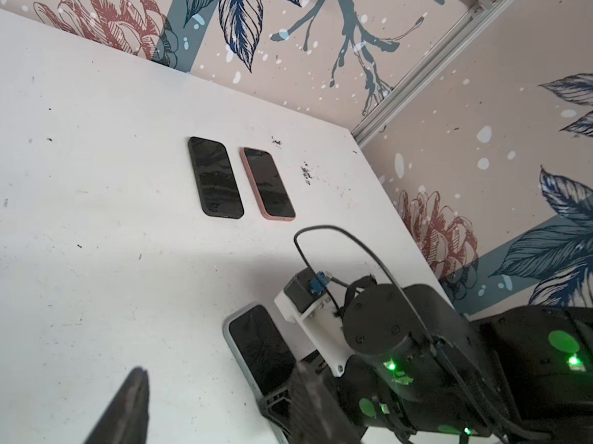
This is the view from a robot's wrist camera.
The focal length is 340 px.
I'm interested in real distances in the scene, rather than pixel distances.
How far are pixel (143, 39) and pixel (371, 10) from each other?

49.9 cm

What is the distance between the camera and pixel (167, 113)?

56.8 cm

Is pixel (143, 39) more remote from the camera than pixel (525, 128)?

no

How far is pixel (444, 324) from where the picture was taken?

26.4 cm

Which has the lower depth value, pixel (48, 61) or pixel (371, 10)?

pixel (48, 61)

Need depth of pixel (60, 226) from the camera.

34.4 cm

Can you measure pixel (60, 226) to pixel (444, 324)?

37.2 cm

